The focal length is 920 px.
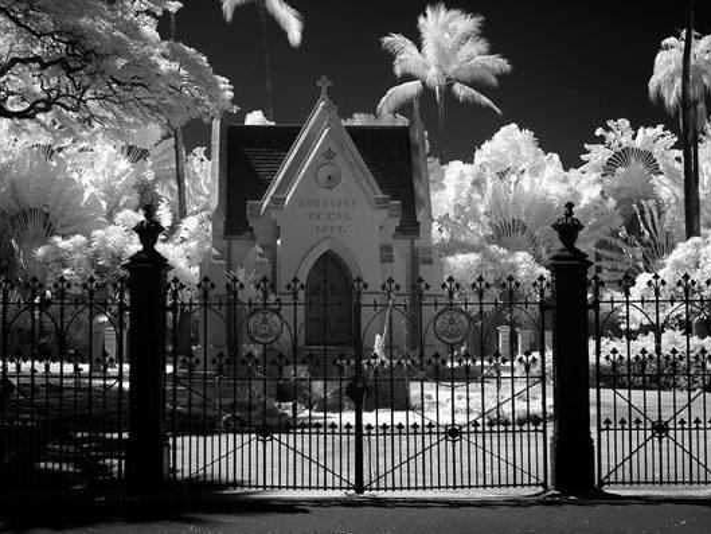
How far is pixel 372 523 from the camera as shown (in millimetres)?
8578

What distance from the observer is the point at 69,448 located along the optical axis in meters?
13.9

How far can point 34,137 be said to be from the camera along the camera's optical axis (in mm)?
22173

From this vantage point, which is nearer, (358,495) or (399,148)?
(358,495)

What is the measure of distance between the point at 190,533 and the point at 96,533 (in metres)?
0.82

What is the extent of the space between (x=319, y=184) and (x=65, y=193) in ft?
54.1

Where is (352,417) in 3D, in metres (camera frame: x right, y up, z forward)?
(-0.05, -2.79, 17.05)

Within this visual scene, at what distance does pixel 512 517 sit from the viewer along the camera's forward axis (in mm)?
8825

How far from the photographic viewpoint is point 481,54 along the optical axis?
53.9 meters

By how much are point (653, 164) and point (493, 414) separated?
4409 cm

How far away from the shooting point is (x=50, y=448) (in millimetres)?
14065

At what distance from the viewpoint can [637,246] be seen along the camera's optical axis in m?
51.3

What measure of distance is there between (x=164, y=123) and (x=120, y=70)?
216cm

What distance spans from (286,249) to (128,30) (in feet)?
35.0

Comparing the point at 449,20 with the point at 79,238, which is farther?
the point at 449,20

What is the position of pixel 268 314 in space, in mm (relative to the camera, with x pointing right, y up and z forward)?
(-1022, -551, 10760)

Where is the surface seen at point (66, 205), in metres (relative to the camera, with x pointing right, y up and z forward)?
(-12.50, 2.67, 39.78)

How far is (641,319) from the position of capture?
2664cm

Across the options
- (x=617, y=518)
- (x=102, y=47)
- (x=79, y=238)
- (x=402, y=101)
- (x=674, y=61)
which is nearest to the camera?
(x=617, y=518)

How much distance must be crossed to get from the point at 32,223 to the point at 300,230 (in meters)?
17.0

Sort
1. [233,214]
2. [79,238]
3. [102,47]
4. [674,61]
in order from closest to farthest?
[102,47], [233,214], [79,238], [674,61]

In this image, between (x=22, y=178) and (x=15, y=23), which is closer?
(x=15, y=23)

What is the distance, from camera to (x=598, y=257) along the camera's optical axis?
174 feet
